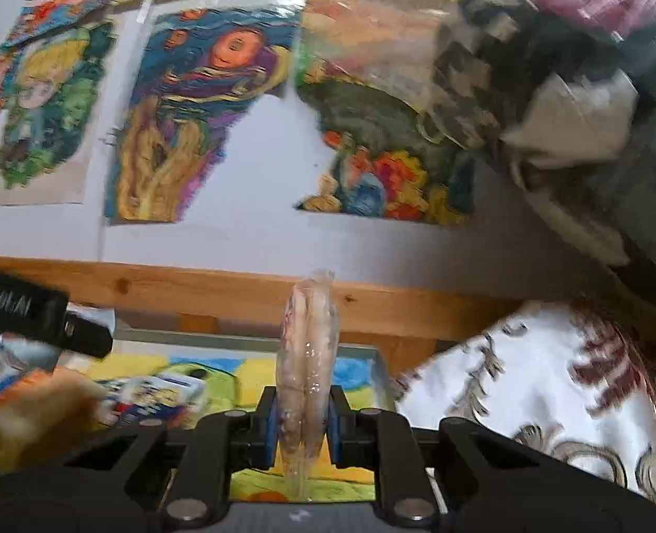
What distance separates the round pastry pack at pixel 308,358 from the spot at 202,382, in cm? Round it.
23

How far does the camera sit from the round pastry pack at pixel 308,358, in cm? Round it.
13

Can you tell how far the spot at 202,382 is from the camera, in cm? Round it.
32

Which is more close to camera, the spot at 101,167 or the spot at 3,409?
spot at 3,409

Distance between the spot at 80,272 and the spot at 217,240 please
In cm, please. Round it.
20

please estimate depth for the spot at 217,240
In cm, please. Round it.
51

